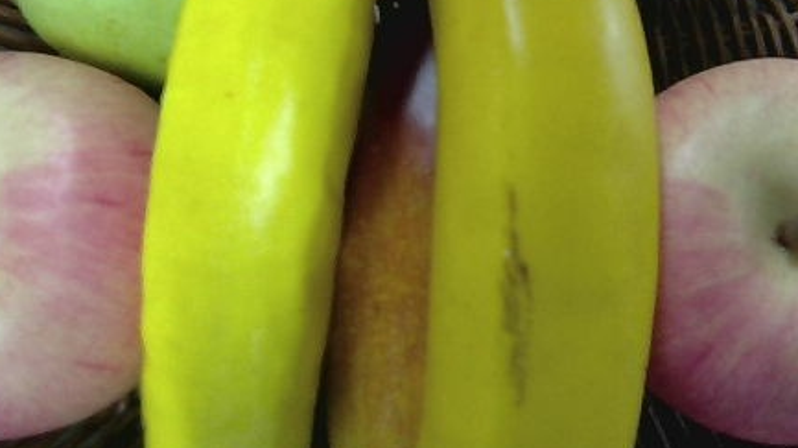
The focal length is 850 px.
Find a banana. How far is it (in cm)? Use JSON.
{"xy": [548, 201], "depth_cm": 14.6}
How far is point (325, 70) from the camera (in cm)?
16.1
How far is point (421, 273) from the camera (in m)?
0.17
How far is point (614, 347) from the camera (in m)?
0.15
